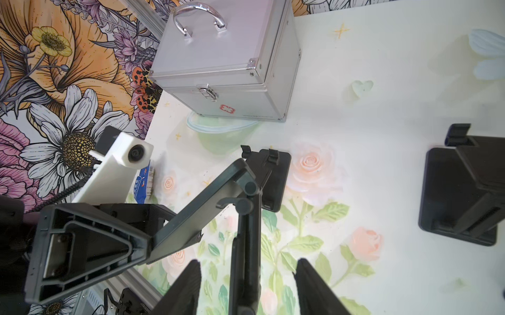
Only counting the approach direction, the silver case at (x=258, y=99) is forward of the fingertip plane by 11 inches.
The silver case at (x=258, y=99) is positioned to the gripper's right.
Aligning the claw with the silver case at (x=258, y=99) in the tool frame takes 1 inch right and 2 inches up.
